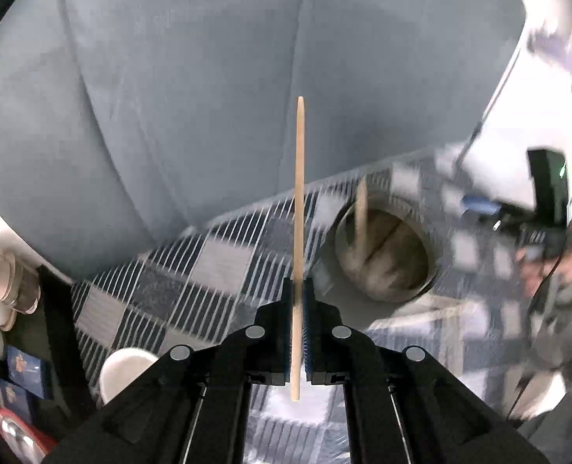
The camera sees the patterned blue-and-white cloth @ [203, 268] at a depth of 0.324m.
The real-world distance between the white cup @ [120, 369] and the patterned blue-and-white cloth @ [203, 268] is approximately 0.184m.
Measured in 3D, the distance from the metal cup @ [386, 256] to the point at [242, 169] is 0.210m.
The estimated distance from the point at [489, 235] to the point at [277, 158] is 0.546m.
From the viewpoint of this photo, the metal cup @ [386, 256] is 0.267m away.
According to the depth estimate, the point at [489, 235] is 0.443m from the camera.
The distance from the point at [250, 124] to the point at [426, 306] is 0.371m.
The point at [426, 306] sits 0.331m from the camera.
